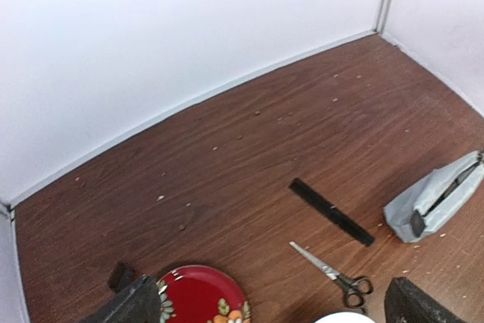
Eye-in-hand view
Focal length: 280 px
What vertical correction in the tool frame aligns the tool tip with the red patterned plate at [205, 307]? (Unit: m) No need to be exact.

down by 0.26

Sideways move to line up with the red patterned plate, please. (Unit: m) No need to be exact.

left by 0.10

Along the approach direction, how far is the red patterned plate past the fingertips? (Unit: m) No need to be exact. Digits only.

0.17

